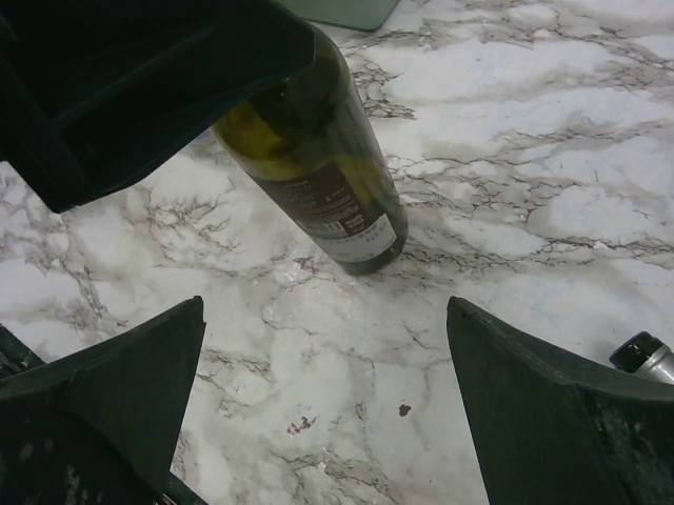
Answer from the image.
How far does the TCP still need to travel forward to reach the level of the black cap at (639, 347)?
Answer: 2.6 centimetres
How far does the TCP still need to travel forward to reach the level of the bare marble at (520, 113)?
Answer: 24.1 centimetres
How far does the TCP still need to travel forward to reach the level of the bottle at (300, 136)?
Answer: 8.0 centimetres
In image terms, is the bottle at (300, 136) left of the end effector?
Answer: yes
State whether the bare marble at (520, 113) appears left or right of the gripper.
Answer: right
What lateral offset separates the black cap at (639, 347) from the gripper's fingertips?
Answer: 17.5 centimetres right
